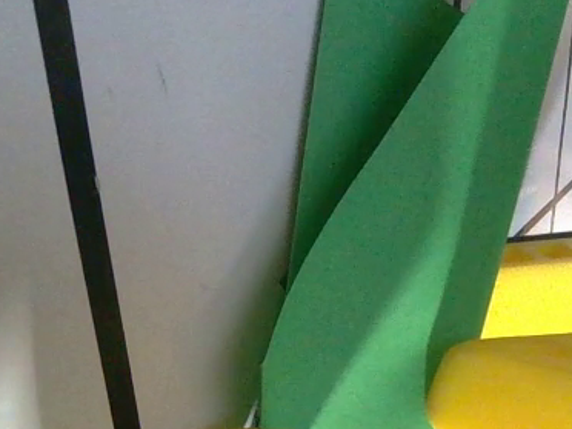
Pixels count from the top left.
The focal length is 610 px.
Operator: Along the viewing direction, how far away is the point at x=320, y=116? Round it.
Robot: 0.10 m.
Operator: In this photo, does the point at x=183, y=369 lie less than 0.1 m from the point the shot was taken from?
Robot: Yes.
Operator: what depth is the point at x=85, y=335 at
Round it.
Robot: 0.07 m.
